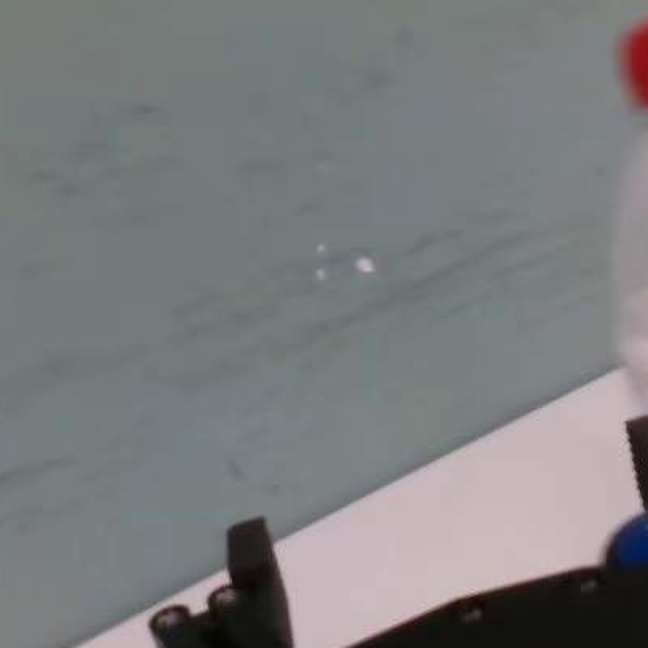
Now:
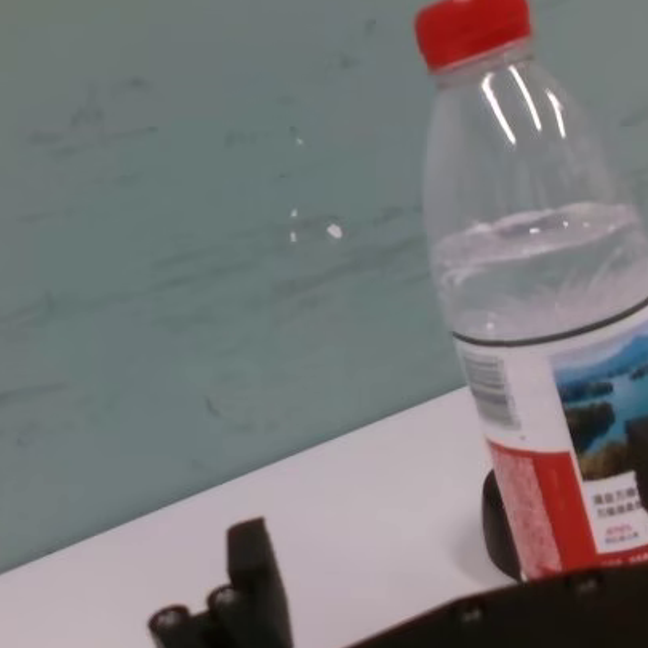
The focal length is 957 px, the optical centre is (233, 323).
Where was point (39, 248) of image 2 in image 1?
[38, 303]
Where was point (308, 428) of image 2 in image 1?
[341, 485]
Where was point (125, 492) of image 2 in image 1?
[144, 575]
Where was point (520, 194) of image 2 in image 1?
out of view
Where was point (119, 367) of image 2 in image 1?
[133, 433]
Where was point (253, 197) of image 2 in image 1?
[276, 232]
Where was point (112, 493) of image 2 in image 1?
[130, 578]
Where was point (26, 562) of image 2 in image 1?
out of view
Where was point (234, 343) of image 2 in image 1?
[259, 397]
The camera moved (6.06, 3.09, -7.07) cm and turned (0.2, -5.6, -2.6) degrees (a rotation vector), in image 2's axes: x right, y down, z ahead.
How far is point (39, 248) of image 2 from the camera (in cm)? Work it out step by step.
In image 1: (38, 303)
Lens distortion: small
Corrected for the turn = (38, 303) rotated by (-0.2, 5.6, 2.6) degrees = (135, 300)
Shift in x = 135 − 39 = 96 px
Pixels from centre = 135 − 233 = -98 px
Depth = (focal length × move right − pixels from centre × move ahead) ÷ shift = (957 × 6.06 − (-98) × (-7.07)) ÷ 96 = (5799.42 − 692.86) ÷ 96 = 5106.56 ÷ 96 = 53.2 cm
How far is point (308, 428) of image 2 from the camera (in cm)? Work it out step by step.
In image 1: (341, 485)
Lens distortion: small
Corrected for the turn = (341, 485) rotated by (-0.2, 5.6, 2.6) degrees = (429, 498)
Shift in x = 429 − 308 = 121 px
Pixels from centre = 429 − 233 = 196 px
Depth = (focal length × move right − pixels from centre × move ahead) ÷ shift = (957 × 6.06 − 196 × (-7.07)) ÷ 121 = (5799.42 − (-1385.72)) ÷ 121 = 7185.14 ÷ 121 = 59.4 cm
